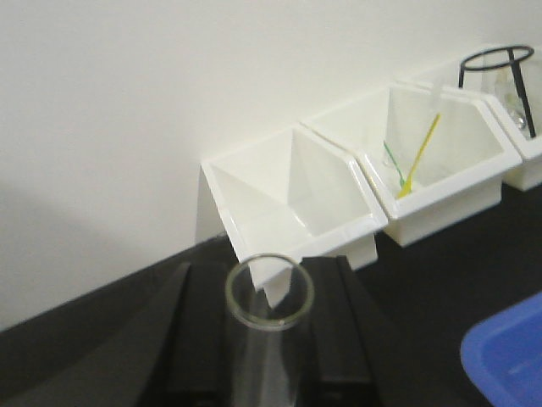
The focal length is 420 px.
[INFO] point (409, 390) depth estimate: 6.8 centimetres.
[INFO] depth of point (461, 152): 50.3 centimetres.
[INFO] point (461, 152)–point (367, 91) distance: 18.1 centimetres.
